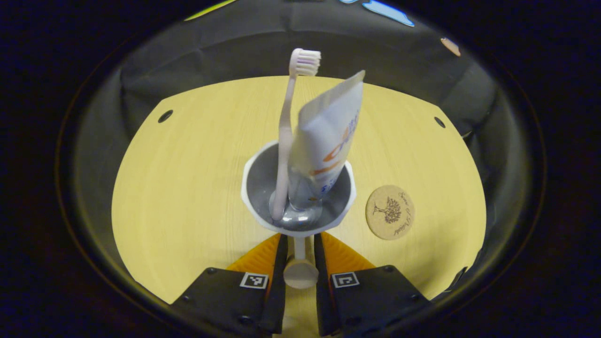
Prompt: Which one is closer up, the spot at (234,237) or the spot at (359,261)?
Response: spot at (359,261)

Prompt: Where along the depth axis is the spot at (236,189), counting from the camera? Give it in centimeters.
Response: 20.2

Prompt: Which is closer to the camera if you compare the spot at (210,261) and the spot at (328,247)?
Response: spot at (328,247)

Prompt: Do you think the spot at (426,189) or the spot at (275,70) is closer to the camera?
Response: spot at (426,189)

